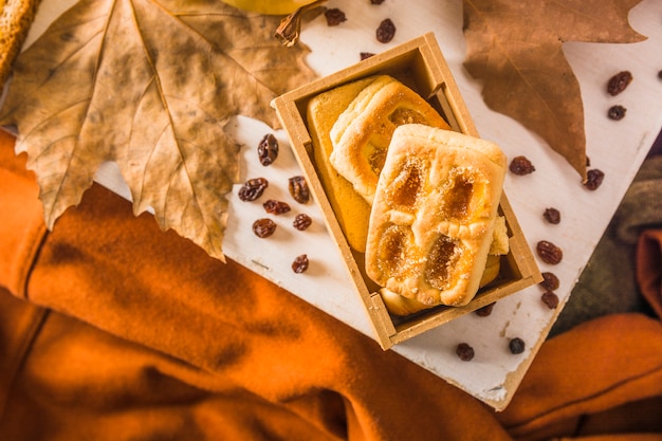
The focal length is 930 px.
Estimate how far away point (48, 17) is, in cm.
45.3
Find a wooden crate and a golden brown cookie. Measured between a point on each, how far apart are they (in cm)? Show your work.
Wooden crate: at (454, 109), depth ~ 41.5 cm
Golden brown cookie: at (434, 215), depth ~ 38.4 cm
Offset across the image ~ 4.9 cm
Depth offset = 41.5 - 38.4 = 3.1 cm
Straight-line distance = sqrt(offset across the image**2 + depth offset**2) = sqrt(4.9**2 + 3.1**2) = 5.8 cm
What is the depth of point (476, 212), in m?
0.383
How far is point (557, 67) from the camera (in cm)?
43.9
